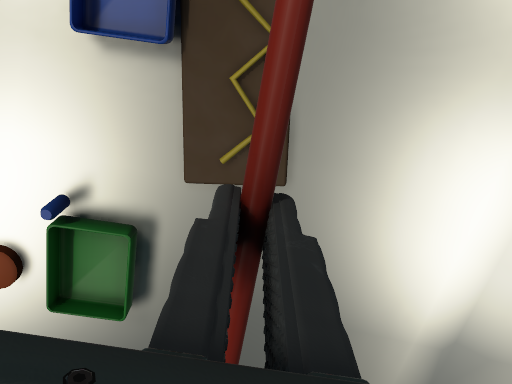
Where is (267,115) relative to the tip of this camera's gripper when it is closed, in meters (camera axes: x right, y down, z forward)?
(0.006, -0.039, -0.037)

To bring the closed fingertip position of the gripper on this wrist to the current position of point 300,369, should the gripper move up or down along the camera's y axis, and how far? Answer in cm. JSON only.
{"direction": "down", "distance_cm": 2.8}

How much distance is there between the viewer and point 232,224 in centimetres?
16.1

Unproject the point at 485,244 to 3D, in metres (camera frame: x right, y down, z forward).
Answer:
(0.261, 0.060, 0.501)

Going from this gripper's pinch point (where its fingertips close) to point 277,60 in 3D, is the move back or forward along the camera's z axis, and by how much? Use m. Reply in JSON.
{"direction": "back", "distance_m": 0.044}

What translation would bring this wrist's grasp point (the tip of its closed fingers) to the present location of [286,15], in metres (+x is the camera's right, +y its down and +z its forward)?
(0.013, -0.073, -0.050)

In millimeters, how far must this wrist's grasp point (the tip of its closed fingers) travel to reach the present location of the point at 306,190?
280

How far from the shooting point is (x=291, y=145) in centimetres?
46.6

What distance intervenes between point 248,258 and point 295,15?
10.1cm

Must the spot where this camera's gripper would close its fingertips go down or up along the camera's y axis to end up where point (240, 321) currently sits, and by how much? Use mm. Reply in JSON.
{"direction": "down", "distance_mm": 51}

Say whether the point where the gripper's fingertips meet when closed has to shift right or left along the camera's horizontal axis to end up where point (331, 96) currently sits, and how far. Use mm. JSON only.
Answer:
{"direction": "right", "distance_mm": 79}

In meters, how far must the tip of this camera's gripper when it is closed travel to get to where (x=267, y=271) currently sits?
0.048

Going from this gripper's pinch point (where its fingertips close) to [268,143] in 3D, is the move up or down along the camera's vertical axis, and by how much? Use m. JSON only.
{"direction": "up", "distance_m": 0.029}

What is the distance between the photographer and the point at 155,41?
15.93 inches

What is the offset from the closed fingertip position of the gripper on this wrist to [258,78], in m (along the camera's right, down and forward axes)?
(0.004, -0.122, 0.227)

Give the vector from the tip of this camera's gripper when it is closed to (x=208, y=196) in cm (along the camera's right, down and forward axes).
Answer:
(-5.0, -0.5, 27.7)

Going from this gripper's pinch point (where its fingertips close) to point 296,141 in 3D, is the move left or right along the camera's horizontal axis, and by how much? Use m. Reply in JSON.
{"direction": "right", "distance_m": 0.044}

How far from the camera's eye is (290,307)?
0.381ft
